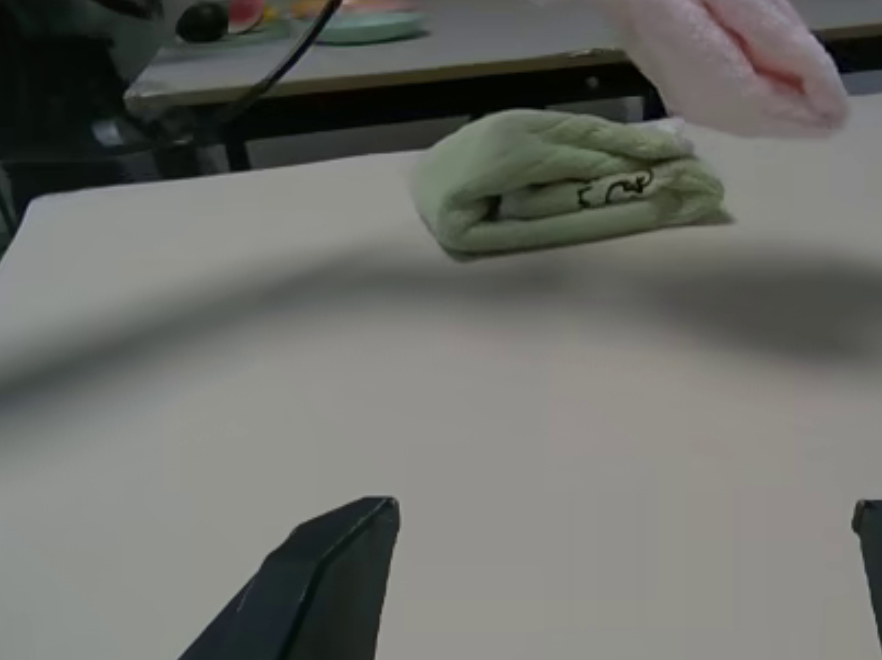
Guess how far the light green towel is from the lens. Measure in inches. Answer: 19.2 inches
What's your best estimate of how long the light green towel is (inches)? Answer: 6.8 inches
